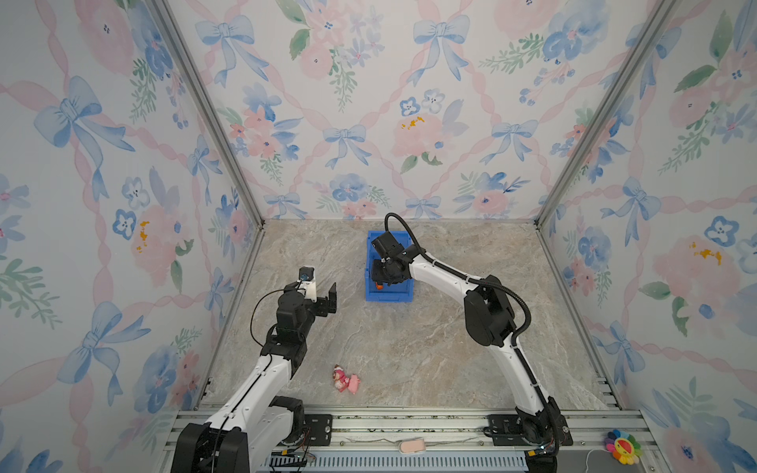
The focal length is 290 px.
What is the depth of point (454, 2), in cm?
71.8
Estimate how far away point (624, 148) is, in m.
0.834
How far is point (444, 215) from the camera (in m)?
1.252
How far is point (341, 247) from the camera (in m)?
1.142
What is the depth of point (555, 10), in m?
0.725
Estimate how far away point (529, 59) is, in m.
0.803
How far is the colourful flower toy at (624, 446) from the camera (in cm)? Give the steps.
Physical size ≈ 7.2 cm
Edge pixels: (614, 457), (633, 435)
Size in the image = sqrt((633 - 614)^2 + (457 - 435)^2) = 29 px
Distance from the camera = focal length * physical size / size in the image = 290 * 7.2 / 29 = 72.0 cm
